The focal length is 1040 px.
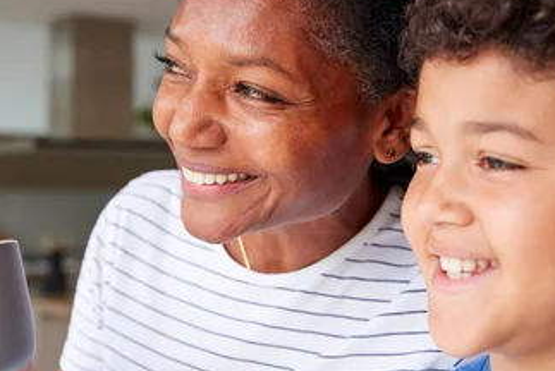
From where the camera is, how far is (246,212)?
34.3 inches

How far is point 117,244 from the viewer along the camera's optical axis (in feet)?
3.77

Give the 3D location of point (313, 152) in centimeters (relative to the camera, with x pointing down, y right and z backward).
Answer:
(-3, 3, -87)

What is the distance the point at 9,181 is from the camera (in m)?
7.08

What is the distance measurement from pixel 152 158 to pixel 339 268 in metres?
6.41

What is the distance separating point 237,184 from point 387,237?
20cm

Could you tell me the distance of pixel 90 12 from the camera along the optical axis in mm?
6917

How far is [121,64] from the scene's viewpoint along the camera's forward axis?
23.5 feet

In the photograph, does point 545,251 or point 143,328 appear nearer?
point 545,251

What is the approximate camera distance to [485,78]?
2.33 ft

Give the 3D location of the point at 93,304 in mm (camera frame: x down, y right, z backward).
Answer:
(134, -206, -1158)

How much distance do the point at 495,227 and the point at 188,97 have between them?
31cm

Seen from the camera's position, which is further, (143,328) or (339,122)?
(143,328)

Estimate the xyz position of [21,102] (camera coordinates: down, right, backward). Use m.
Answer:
(-0.62, -1.91, -7.67)

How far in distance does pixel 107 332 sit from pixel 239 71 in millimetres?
401

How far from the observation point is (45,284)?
5.10 meters

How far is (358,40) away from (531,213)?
0.89ft

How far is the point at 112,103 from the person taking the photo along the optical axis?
23.2 ft

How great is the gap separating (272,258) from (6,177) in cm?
630

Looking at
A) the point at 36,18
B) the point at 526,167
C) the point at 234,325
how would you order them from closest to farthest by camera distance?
the point at 526,167, the point at 234,325, the point at 36,18

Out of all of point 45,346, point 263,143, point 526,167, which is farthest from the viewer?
point 45,346

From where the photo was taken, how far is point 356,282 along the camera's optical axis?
998 millimetres

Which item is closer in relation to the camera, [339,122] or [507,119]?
[507,119]
